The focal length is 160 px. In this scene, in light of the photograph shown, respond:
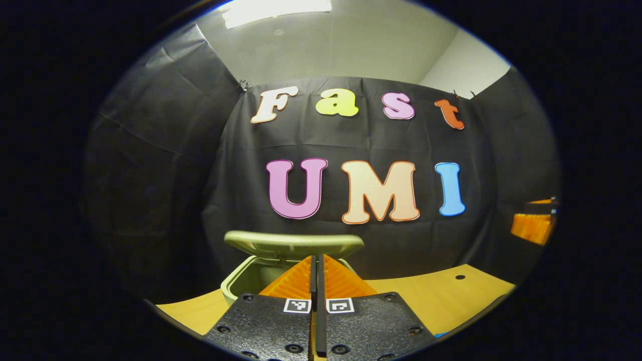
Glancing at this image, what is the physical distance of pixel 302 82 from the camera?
825mm

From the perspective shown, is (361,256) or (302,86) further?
(302,86)

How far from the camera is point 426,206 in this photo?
58.0 cm

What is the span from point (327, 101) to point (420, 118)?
51.5 centimetres

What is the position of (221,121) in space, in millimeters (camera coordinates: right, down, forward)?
(-570, -408, 727)

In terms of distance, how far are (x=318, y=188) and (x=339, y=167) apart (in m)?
0.14

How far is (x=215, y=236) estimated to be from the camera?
67.8 centimetres

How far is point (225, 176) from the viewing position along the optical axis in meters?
0.75

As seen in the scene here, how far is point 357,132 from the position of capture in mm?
700

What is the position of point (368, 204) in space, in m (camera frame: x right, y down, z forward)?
(0.194, 0.095, 0.621)

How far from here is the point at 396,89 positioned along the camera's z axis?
0.74m

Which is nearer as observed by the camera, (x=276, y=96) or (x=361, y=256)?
(x=361, y=256)

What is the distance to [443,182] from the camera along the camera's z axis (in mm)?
577

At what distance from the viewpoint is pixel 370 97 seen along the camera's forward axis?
745 millimetres

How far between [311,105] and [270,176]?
481 millimetres

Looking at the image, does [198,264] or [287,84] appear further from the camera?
[287,84]

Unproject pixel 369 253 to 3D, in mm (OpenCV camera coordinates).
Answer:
(205, 336, 593)

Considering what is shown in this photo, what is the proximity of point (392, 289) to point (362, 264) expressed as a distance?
194 millimetres

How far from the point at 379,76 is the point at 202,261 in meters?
2.48

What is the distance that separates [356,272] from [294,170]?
1.918ft

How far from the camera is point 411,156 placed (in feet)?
2.10
